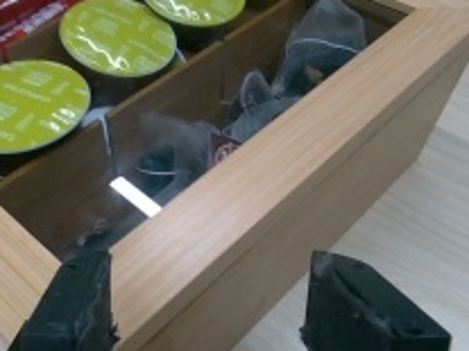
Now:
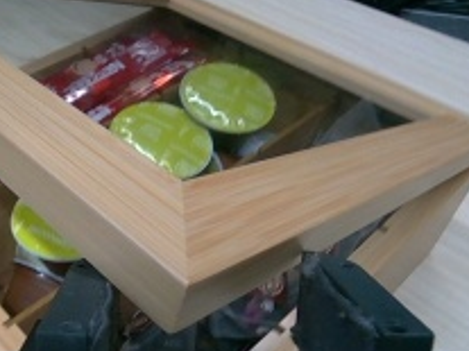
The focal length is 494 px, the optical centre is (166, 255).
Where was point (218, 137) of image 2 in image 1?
[182, 31]
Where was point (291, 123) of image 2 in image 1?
[262, 13]
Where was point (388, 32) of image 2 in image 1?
out of view
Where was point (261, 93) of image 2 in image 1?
out of view
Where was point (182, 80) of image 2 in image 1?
out of view
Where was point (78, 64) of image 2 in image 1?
out of view
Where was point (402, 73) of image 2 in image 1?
out of view
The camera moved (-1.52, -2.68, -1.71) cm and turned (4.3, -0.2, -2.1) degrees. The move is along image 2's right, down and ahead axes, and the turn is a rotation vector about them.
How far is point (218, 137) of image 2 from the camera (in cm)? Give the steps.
In image 1: (182, 31)
Lens distortion: small
With the camera's turn undone = (182, 31) rotated by (-4.3, 0.2, 2.1) degrees = (191, 75)
Parallax in y = 75 - 137 = -62 px
Pixels from centre = 75 - 255 = -180 px
Depth = (focal length * move down - pixels from centre * move ahead) / parallax = (494 * (-2.68) - (-180) * (-1.71)) / (-62) = (-1323.92 - 307.8) / (-62) = -1631.72 / (-62) = 26.3 cm
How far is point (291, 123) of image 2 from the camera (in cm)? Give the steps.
In image 1: (262, 13)
Lens distortion: small
With the camera's turn undone = (262, 13) rotated by (-4.3, 0.2, 2.1) degrees = (268, 61)
Parallax in y = 61 - 123 = -62 px
Pixels from centre = 61 - 255 = -194 px
Depth = (focal length * move down - pixels from centre * move ahead) / parallax = (494 * (-2.68) - (-194) * (-1.71)) / (-62) = (-1323.92 - 331.74) / (-62) = -1655.66 / (-62) = 26.7 cm
